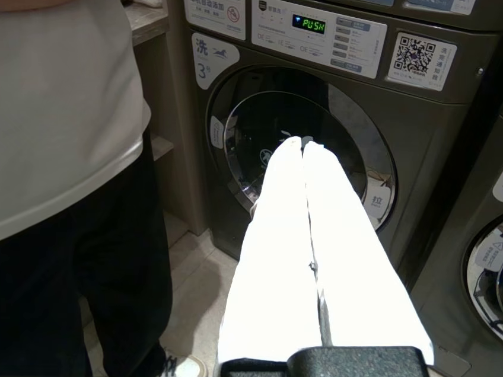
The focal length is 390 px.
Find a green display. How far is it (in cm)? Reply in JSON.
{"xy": [304, 23], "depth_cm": 76.3}
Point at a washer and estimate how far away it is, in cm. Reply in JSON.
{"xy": [302, 73], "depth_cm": 84.3}
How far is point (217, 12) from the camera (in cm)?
87.3
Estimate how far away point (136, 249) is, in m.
0.703
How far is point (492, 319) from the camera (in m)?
0.934
